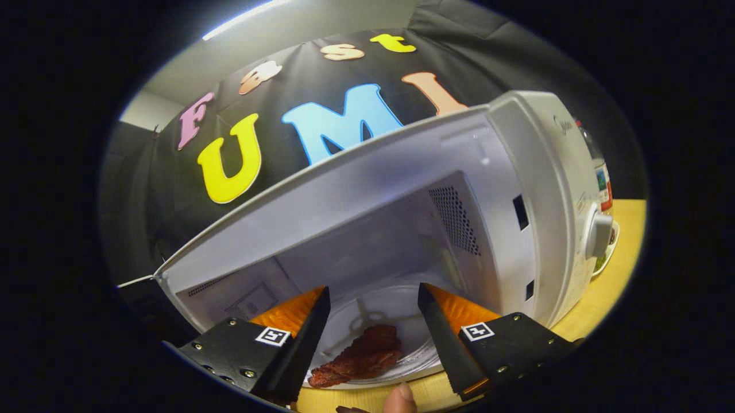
Is the point at (479, 314) set back farther from the camera than the point at (451, 84)? Yes or no?
no
Can you estimate how far the point at (479, 314) is from the point at (326, 78)?
Somewhere around 82.0cm.
Can you tell how far the point at (326, 78) is from the camera?
Roughly 51.3cm.
What's the distance to the point at (432, 105) from the camera position?
Looks like 52.3cm.
what depth is the point at (309, 156) at
I'd say 50.1cm.
What's the camera's distance to the point at (290, 172)?
Close to 49.7cm.
